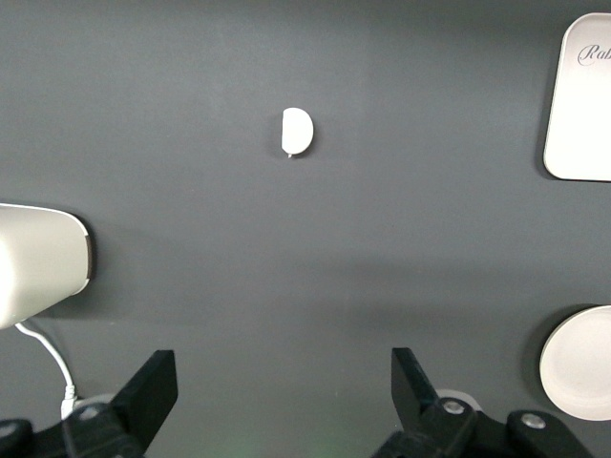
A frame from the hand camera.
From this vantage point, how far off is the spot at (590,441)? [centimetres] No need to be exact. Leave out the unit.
62
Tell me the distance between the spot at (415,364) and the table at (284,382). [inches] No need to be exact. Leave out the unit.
21
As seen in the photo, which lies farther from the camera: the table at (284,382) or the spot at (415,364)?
table at (284,382)
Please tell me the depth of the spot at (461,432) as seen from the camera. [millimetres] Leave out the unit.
95
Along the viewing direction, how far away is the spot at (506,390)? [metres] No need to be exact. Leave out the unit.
0.61
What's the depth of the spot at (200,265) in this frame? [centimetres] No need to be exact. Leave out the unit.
58
